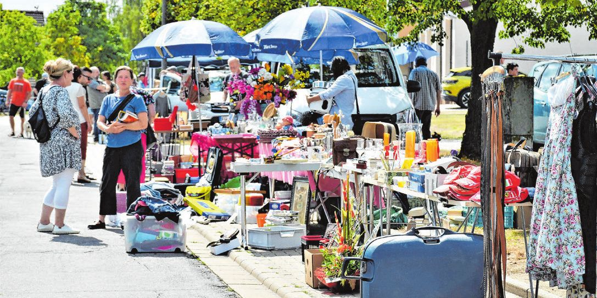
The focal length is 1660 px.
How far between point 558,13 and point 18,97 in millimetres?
28397

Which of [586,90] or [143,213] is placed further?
[143,213]

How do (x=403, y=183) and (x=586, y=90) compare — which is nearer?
(x=586, y=90)

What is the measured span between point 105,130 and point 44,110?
0.74 meters

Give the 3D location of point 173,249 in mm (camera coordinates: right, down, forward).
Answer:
(-1317, 1062, 17422)

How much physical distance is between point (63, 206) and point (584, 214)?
9.56 meters

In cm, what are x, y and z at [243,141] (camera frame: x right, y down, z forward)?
(-82, -11, 2484)

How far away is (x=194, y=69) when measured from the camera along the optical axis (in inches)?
1146

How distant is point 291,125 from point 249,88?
231cm

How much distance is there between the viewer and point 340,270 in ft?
42.9

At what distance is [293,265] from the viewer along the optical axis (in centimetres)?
1575

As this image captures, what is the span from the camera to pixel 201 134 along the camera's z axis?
2723 cm

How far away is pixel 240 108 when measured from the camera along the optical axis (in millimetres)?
26828

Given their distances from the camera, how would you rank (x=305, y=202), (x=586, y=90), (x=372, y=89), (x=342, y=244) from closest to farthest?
(x=586, y=90) → (x=342, y=244) → (x=305, y=202) → (x=372, y=89)

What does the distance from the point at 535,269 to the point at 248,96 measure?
1526cm

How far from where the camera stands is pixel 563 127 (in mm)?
10867

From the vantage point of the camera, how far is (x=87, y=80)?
105 feet

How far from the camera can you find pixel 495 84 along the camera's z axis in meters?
9.77

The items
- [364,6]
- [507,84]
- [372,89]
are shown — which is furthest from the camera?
[364,6]

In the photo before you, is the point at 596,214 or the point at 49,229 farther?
the point at 49,229

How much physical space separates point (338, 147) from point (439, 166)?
406 centimetres

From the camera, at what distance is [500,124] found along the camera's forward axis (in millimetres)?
9711

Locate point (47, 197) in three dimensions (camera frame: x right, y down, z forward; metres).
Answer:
(-2.91, 0.56, 19.22)
